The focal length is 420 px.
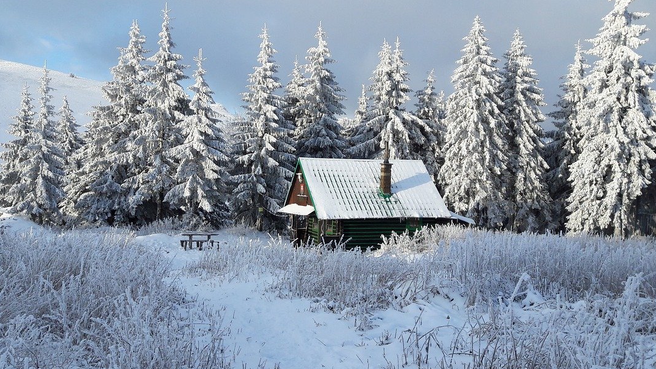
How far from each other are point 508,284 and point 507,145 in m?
20.8

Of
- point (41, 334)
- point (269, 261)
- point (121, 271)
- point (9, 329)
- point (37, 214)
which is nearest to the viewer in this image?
point (9, 329)

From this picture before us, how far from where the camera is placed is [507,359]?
13.1 feet

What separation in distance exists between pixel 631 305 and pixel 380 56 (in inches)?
1003

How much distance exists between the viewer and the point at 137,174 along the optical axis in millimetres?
23332

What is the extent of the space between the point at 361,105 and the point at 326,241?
15.2 m

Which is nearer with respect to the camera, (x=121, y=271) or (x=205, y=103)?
(x=121, y=271)

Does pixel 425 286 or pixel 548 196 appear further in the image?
pixel 548 196

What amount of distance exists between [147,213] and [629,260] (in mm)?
22992

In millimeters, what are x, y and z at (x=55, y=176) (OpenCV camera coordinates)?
(-15049, -452, 22444)

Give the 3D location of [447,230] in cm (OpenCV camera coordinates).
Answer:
(409, 156, 1452)

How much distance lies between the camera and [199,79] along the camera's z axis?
23.1 m

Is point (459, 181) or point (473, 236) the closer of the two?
point (473, 236)

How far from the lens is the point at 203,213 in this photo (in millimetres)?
24739

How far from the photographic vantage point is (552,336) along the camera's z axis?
3.94 meters

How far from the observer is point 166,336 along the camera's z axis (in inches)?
142

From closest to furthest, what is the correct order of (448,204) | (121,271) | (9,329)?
(9,329), (121,271), (448,204)

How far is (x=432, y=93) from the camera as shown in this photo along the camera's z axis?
30.0 metres

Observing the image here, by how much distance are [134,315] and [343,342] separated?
243 centimetres

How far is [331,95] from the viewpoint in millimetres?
27576

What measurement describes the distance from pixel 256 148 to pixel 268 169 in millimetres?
1500

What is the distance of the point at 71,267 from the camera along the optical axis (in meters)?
5.72

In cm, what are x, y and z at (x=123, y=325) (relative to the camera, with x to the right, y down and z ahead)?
(-188, 130, 381)
